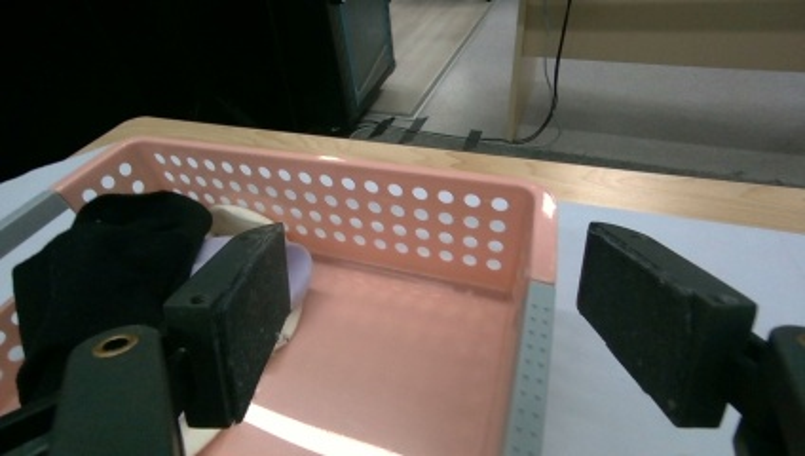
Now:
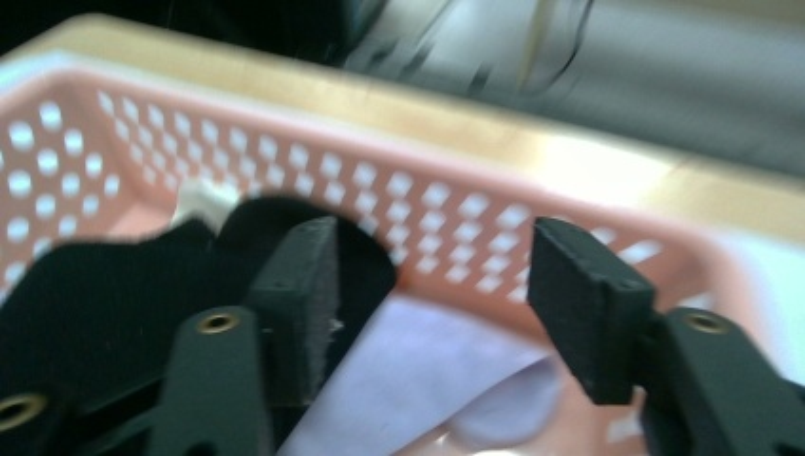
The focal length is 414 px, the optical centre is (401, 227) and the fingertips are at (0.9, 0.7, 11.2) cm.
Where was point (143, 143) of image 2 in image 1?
[183, 182]
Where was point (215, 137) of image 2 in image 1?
[231, 171]
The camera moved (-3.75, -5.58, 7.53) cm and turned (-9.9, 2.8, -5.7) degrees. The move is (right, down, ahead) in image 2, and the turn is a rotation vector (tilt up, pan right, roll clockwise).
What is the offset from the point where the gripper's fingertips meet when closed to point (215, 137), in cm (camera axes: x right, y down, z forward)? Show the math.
Match in image 1: (231, 171)
Lens distortion: small
Without the rotation = (231, 171) rotated by (9.9, -2.8, 5.7) degrees = (209, 74)
Shift in y = 74 - 137 = -63 px
Pixels from centre = 74 - 227 = -153 px
Depth = (focal length * move down - pixels from centre * move ahead) / shift = (414 * (-5.58) - (-153) * 7.53) / (-63) = (-2310.12 - (-1152.09)) / (-63) = -1158.03 / (-63) = 18.4 cm
Right of the camera = (x - centre x) * depth / focal length = (215 - 401) * 18.4 / 414 = -8.3 cm
Down from the camera = (y - centre y) * depth / focal length = (137 - 227) * 18.4 / 414 = -4.0 cm
From the fingertips = (right, down, depth) - fingertips = (-8.3, -4.0, 18.4) - (0.9, 0.7, 11.2) = (-9.2, -4.7, 7.2) cm
Is that point where the fingertips would close? no
